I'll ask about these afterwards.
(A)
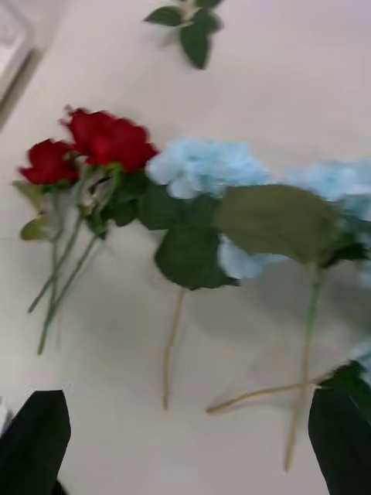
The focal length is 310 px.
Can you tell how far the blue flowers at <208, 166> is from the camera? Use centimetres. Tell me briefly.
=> About 29.4 cm.
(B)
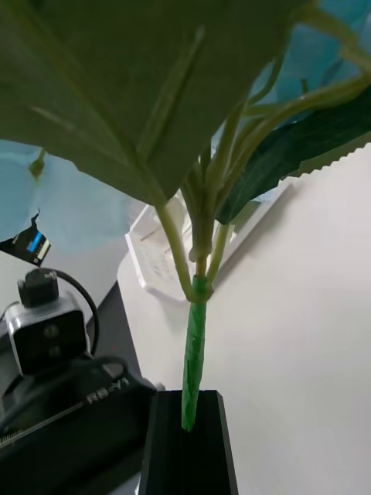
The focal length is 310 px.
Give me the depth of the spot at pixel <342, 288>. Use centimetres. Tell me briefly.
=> 41.9 cm or so.
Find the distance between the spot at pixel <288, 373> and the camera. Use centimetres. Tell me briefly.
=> Looks like 42.6 cm.
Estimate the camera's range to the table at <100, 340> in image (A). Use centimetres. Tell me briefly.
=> That's 40.0 cm.
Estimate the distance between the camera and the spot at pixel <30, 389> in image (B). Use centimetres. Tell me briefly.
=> About 20.2 cm from the camera.
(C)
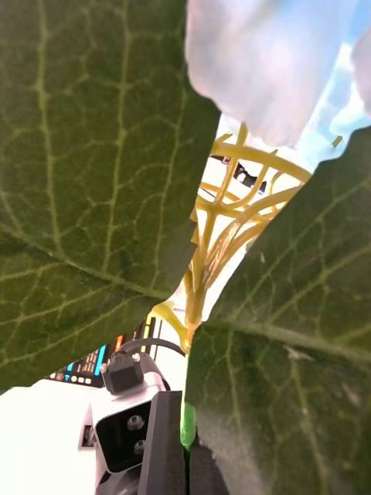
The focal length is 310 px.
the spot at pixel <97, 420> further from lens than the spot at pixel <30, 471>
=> no
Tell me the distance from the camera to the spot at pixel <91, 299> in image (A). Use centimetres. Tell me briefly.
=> 42.0 cm.
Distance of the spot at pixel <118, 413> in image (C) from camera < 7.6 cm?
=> no
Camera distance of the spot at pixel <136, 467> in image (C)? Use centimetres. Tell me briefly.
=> 17.2 cm from the camera.
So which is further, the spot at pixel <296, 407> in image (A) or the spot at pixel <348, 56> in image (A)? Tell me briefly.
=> The spot at pixel <348, 56> in image (A) lies farther out.
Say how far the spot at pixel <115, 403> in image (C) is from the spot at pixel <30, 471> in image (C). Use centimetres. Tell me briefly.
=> ~163.0 cm
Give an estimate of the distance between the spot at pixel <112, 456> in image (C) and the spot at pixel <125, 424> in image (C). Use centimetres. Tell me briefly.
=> ~2.0 cm
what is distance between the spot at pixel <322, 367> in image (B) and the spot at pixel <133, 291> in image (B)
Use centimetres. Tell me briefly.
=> ~58.9 cm
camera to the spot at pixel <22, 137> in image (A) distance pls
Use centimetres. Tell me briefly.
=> About 56.3 cm from the camera.
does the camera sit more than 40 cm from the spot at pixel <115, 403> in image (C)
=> no
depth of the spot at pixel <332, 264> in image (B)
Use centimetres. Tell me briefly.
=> The depth is 44.4 cm.
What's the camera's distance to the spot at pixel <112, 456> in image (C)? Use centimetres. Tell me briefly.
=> That's 16.3 cm.
